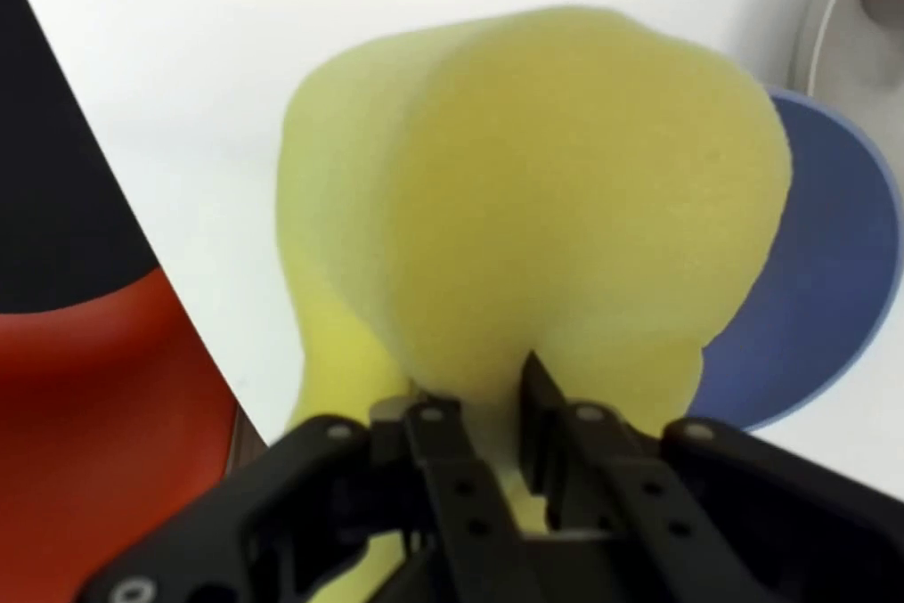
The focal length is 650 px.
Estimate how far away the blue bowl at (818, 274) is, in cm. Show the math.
Actual size ≈ 12.1 cm
Opposite edges: (774, 421), (851, 123)
Size in the image = √((851 - 774)² + (421 - 123)²) = 308 px
Distance = focal length · actual size / size in the image = 650 · 12.1 / 308 = 25.5 cm
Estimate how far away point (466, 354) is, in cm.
13.9
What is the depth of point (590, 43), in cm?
12.4
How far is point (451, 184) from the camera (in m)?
0.126
